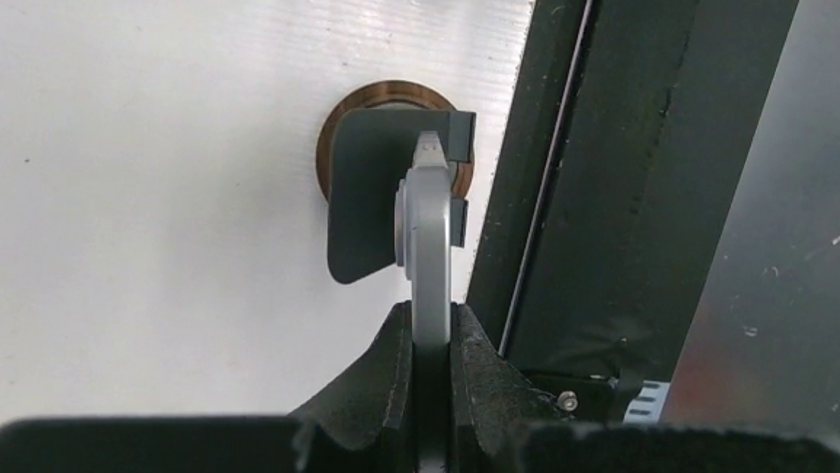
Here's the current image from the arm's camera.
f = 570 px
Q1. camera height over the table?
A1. 342mm

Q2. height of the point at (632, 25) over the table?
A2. 0mm

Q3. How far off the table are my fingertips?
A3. 204mm

